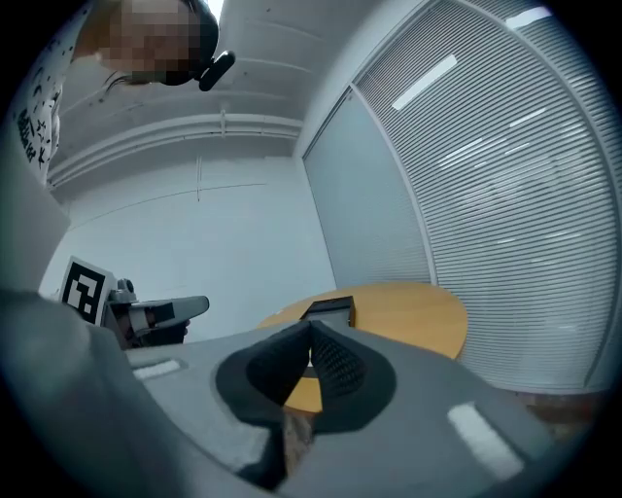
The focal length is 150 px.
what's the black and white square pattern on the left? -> It's a fiducial marker, the ArUco or AprilTag kind.
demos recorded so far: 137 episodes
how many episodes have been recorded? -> 137 episodes
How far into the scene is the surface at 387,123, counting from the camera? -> 77.7 cm
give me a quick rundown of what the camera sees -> It's a fisheye view of a plain white room with a wooden-topped table, a dark box-like item on it, and a wall of windows with blinds on the right. A gray gripper with black textured fingers fills the bottom. A person with a blurred face is at the top left, and a device with a black and white marker is on the left.
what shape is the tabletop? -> It has a rounded, curved edge, like a circle or oval.
